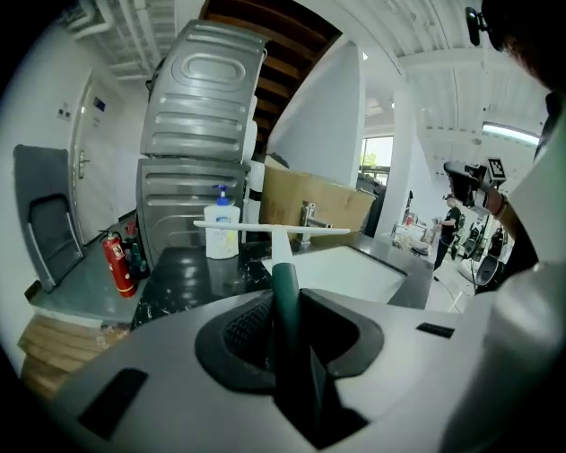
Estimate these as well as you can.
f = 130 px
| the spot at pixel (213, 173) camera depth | 22 inches |
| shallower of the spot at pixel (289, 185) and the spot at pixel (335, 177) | the spot at pixel (289, 185) |
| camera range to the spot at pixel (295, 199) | 24 inches |
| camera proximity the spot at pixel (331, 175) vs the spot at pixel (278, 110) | the spot at pixel (331, 175) |
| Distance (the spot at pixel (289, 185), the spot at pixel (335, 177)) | 26 inches |
